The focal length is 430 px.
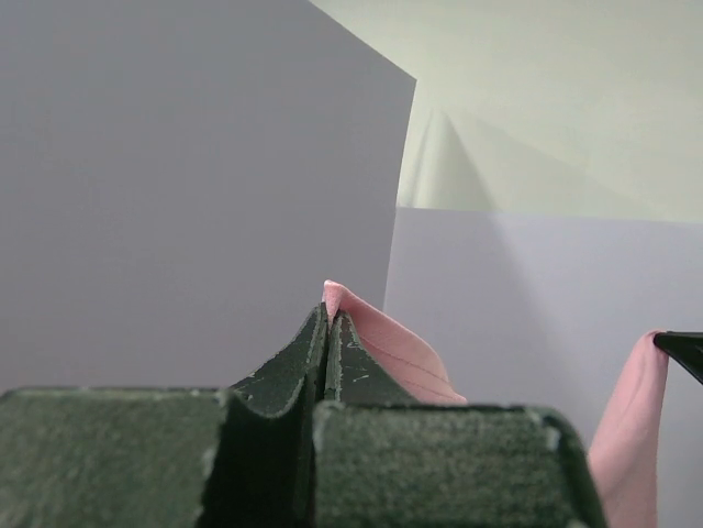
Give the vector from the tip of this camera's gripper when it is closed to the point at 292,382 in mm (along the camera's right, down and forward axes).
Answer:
(-5, 5, -66)

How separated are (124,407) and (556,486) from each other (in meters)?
0.03

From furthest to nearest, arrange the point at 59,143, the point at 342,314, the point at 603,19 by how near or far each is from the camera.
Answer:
the point at 603,19 > the point at 59,143 > the point at 342,314

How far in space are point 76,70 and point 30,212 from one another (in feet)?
0.58

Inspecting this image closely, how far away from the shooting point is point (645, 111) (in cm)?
87.4

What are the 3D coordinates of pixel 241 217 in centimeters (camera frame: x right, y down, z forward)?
(-17.9, -8.2, 70.9)

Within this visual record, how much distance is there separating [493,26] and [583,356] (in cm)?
81.0

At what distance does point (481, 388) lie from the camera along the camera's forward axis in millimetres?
907

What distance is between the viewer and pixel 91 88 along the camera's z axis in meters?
0.53

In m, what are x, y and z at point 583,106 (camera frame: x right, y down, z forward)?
(0.513, -0.352, 0.934)

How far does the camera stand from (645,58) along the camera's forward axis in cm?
88.7

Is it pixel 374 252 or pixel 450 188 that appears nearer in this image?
pixel 374 252

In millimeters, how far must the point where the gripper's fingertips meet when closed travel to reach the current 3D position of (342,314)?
10

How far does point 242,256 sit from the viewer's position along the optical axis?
28.48 inches

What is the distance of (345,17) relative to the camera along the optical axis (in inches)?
50.80

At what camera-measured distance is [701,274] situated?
0.70m

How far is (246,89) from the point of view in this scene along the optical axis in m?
0.68

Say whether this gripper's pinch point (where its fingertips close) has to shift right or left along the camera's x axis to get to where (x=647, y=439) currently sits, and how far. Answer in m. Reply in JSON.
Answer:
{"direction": "right", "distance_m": 0.311}

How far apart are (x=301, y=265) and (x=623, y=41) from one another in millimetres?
836

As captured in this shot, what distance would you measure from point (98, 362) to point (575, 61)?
3.608ft

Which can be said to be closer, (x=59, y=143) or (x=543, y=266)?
(x=59, y=143)

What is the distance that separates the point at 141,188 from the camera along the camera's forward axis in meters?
0.59

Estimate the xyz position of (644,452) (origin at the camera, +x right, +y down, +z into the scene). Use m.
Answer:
(0.300, 0.189, 0.434)

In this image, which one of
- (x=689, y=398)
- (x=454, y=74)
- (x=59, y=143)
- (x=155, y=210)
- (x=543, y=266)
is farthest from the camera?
(x=454, y=74)

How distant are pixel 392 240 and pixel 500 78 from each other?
1.539ft

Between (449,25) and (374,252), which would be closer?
(374,252)

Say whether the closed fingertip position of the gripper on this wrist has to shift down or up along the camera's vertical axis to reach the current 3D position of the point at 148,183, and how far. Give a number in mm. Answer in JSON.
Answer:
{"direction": "up", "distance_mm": 134}
